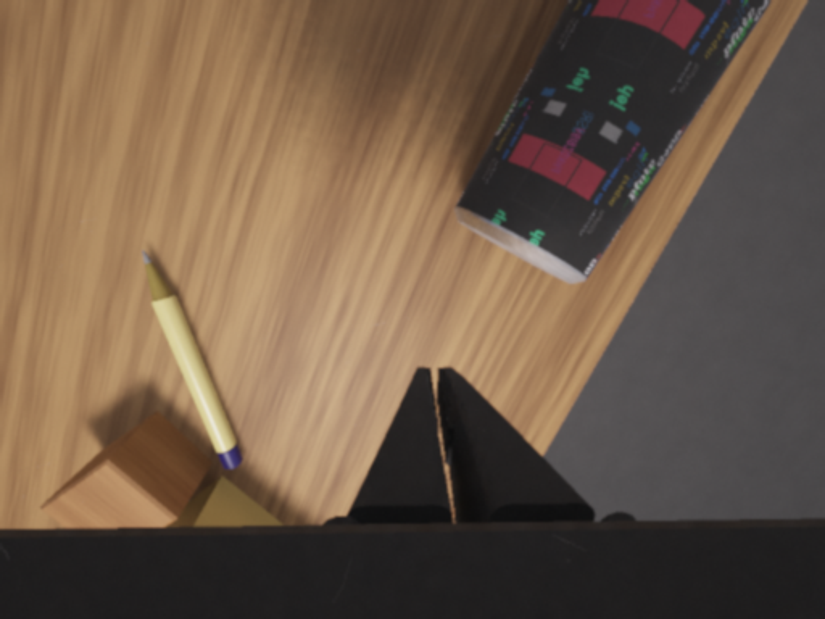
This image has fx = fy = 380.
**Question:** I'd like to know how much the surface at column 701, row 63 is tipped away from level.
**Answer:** 20°

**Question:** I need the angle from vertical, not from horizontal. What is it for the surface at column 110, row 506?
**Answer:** 90°

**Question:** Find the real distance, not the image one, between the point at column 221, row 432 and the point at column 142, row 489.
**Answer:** 4.2 cm

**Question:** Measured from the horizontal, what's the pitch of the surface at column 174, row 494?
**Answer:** 90°

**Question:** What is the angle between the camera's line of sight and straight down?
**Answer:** 18°

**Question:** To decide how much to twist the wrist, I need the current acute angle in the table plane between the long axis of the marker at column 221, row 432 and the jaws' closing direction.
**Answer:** 77°

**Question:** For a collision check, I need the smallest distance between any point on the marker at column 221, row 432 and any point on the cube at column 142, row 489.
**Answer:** 0.8 cm

